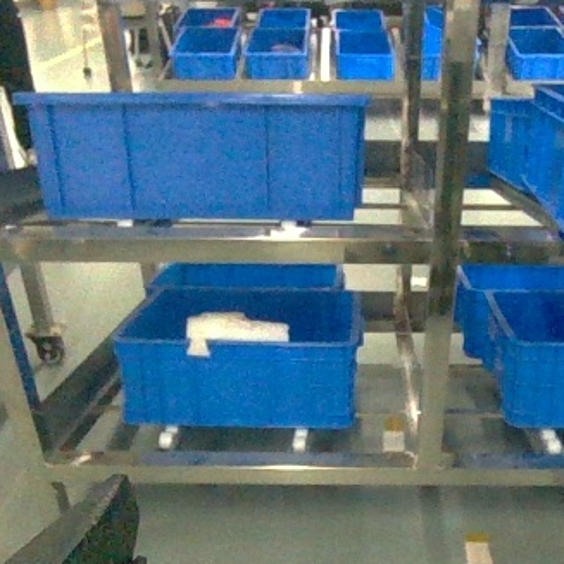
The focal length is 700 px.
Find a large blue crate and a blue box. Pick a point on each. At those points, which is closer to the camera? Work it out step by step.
Large blue crate: pixel (300, 382), depth ≈ 121.9 cm
Blue box: pixel (119, 154), depth ≈ 96.3 cm
Comparison: 96.3 < 121.9
Closer: blue box
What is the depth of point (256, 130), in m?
0.95
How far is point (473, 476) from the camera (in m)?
1.17
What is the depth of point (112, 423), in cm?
140.9
